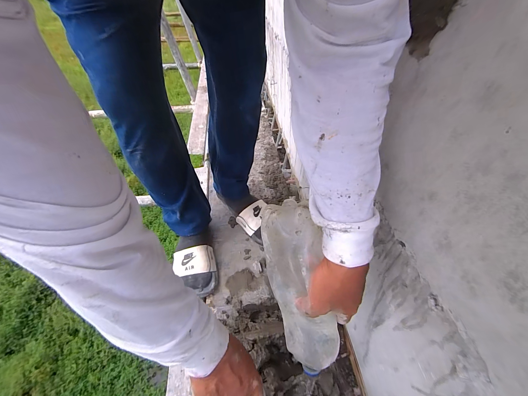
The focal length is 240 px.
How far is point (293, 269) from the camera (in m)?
0.33
